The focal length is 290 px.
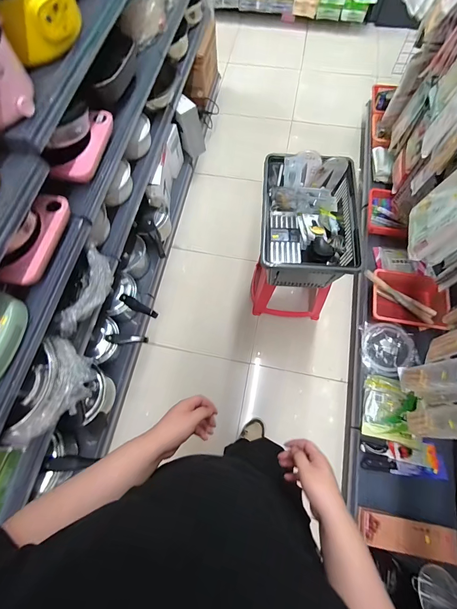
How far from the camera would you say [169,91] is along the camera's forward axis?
1.49 metres

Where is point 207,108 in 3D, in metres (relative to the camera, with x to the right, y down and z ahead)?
(-0.151, -1.406, 2.099)

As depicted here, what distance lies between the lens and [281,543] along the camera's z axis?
765mm

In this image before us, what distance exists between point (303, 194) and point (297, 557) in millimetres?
1093

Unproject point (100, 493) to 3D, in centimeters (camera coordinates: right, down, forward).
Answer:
(-18.3, 27.0, 42.0)

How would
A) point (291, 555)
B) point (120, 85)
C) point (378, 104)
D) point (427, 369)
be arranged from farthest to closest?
1. point (378, 104)
2. point (120, 85)
3. point (427, 369)
4. point (291, 555)

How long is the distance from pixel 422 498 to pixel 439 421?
47.5 cm

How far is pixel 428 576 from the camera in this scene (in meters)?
0.88

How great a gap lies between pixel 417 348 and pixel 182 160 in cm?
166.1

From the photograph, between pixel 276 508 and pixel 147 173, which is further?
pixel 147 173

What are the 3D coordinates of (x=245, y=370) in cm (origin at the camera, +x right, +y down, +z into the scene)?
(8.9, 35.0, 155.9)

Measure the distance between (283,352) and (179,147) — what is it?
4.544 ft

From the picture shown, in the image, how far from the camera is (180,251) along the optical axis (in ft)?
6.35

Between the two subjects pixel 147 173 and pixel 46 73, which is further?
pixel 147 173

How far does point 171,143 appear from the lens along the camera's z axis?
1635mm

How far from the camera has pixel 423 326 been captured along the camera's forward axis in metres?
1.42

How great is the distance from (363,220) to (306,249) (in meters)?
0.91

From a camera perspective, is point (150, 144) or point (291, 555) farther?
point (150, 144)

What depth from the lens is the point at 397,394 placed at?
1277 mm

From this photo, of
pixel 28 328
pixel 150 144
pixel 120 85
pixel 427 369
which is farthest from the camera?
pixel 150 144

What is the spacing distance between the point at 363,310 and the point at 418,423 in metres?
0.63

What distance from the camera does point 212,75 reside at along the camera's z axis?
6.785 feet

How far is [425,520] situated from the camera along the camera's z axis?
114.8 cm
